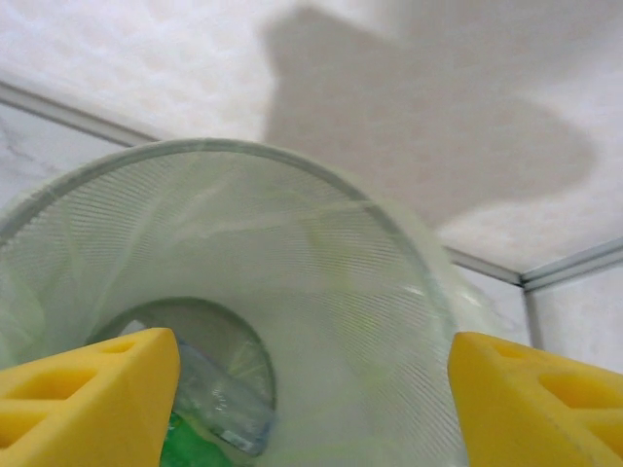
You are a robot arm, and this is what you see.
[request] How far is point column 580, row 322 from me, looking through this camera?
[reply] 67.8 centimetres.
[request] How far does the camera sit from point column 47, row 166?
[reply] 44.9 centimetres.
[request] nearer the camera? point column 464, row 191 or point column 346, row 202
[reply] Point column 346, row 202.
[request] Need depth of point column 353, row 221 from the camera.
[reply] 26.3 centimetres.
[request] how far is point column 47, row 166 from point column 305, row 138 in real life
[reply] 31.5 centimetres.
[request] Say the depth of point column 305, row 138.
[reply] 50.6 centimetres.
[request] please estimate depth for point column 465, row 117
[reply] 44.3 centimetres.
